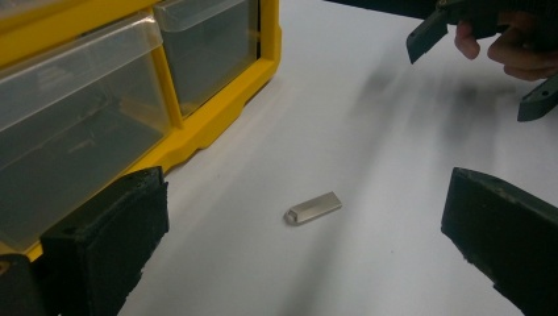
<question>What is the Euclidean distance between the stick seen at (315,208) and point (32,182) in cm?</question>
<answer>15.2 centimeters</answer>
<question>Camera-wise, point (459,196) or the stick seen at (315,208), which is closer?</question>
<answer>point (459,196)</answer>
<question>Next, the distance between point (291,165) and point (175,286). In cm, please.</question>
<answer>11.5 centimeters</answer>
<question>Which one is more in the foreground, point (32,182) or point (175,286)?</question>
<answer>point (32,182)</answer>
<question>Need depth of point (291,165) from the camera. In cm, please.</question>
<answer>22.4 centimeters</answer>
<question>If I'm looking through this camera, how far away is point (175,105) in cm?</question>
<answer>18.9 centimeters</answer>
